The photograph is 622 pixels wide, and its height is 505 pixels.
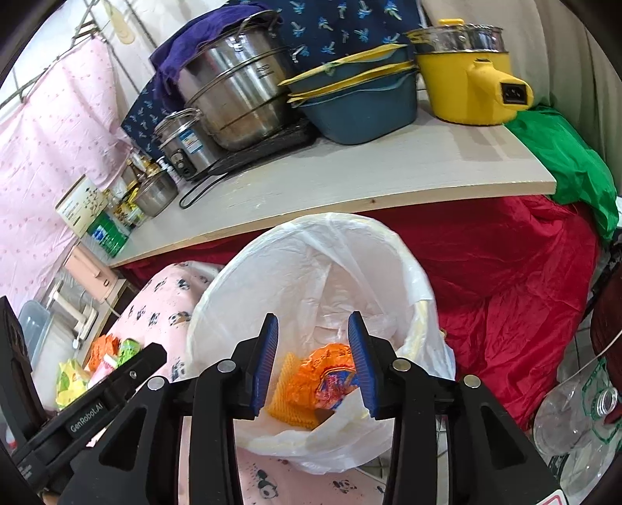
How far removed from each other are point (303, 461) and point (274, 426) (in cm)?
7.7

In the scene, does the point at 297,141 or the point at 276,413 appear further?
the point at 297,141

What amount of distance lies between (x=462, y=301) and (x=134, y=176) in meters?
1.55

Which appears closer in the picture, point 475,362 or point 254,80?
point 254,80

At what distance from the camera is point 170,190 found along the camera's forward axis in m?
0.74

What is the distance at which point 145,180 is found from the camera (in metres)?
0.70

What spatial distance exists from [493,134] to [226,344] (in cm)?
45.9

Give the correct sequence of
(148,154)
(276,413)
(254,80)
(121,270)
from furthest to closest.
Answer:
(148,154) → (121,270) → (254,80) → (276,413)

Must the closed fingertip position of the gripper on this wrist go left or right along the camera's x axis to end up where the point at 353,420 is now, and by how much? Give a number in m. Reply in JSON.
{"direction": "right", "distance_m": 0.023}

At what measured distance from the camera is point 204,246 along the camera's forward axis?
0.45 metres

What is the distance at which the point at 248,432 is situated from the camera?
15.0 centimetres

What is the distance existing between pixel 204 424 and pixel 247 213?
326 millimetres

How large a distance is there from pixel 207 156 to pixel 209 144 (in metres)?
0.04

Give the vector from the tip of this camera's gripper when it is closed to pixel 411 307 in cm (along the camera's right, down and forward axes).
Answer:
(7.0, -0.4, 3.2)

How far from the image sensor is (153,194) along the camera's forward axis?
0.70 meters

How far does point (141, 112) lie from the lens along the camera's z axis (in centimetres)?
78.0

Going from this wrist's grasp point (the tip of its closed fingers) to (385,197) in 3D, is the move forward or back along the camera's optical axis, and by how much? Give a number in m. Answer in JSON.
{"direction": "forward", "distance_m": 0.106}

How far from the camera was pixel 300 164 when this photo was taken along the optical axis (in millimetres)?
393

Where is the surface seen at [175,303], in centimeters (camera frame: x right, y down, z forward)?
(-21.4, 6.6, 32.8)

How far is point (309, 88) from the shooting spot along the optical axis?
0.28 m

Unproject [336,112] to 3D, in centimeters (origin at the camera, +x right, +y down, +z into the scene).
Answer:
(3.5, -22.0, 30.8)

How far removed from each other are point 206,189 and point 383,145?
0.44 m

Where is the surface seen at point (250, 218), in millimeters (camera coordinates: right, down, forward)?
(-88, -61, 330)

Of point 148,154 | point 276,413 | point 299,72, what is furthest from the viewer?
point 148,154

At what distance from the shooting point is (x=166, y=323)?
0.968ft

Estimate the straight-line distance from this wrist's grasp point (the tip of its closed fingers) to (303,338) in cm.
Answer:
28.8

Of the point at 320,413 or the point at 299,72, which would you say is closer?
the point at 320,413
